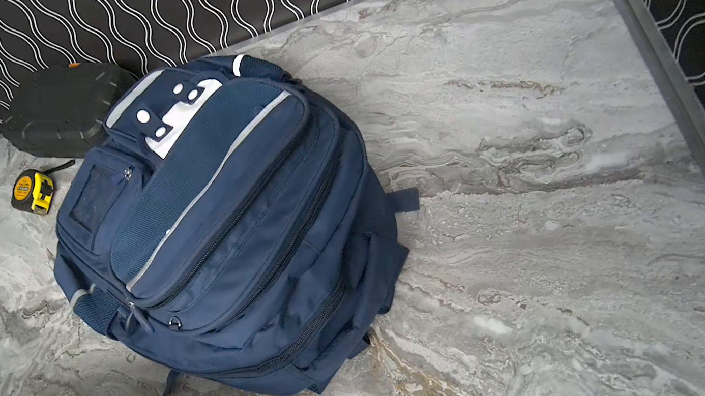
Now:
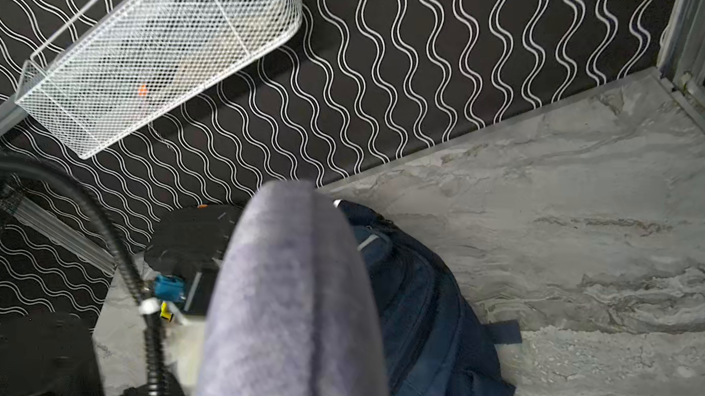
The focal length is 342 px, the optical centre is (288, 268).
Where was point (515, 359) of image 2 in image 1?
[411, 225]
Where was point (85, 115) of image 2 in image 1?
out of view
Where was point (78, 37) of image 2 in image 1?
out of view
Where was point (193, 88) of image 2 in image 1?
out of view
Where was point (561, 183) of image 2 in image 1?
[474, 43]
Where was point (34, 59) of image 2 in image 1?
out of view
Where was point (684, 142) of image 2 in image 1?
[590, 0]
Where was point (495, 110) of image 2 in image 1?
out of view
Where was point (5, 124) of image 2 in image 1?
out of view
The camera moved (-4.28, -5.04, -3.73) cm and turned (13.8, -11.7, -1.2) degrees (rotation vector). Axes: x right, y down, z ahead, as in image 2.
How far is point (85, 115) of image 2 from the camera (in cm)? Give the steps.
Same point in image 1: out of view, so can't triangulate
Depth ~ 49.4 cm
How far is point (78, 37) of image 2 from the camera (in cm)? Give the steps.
Same point in image 1: out of view, so can't triangulate
Depth ~ 52.7 cm
